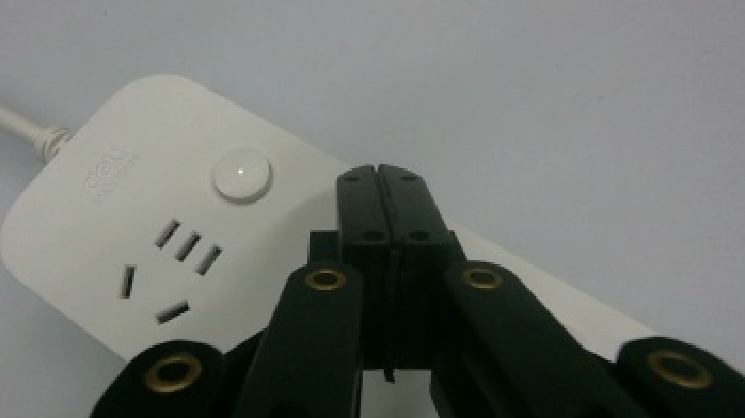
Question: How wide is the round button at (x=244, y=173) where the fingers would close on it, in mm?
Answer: about 15 millimeters

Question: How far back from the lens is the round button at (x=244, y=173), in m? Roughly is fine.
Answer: about 0.12 meters

